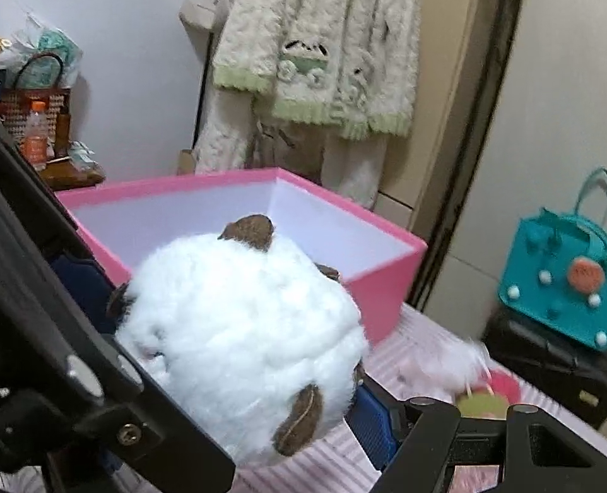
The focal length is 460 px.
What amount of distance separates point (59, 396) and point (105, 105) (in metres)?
1.550

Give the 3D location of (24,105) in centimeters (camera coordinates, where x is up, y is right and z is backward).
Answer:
(40.0, -74.6, -108.4)

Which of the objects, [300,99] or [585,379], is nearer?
[585,379]

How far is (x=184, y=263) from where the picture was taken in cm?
12.0

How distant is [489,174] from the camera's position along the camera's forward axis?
1.108 meters

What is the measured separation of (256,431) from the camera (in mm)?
110

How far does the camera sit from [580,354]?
0.856 meters

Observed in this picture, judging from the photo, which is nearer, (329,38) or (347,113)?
(329,38)

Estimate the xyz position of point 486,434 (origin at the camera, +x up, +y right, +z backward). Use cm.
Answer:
(-3.9, 4.0, -8.9)

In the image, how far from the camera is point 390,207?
1.436 m

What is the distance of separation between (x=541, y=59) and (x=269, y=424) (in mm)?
1151

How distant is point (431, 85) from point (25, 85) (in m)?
1.137

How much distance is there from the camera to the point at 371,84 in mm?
1191

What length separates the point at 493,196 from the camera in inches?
43.73

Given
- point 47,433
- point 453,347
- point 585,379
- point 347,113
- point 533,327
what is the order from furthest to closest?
point 347,113 → point 533,327 → point 585,379 → point 453,347 → point 47,433

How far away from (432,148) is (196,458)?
132.1cm

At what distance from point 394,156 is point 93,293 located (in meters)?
1.326

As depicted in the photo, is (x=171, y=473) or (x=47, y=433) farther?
(x=171, y=473)

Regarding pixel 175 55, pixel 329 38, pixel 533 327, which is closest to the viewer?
pixel 533 327

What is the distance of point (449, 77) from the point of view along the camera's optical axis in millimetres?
1224

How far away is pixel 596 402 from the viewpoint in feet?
2.660

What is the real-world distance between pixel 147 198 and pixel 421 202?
3.542 ft

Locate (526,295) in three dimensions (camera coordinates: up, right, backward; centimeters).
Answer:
(-9.7, 48.5, -93.4)
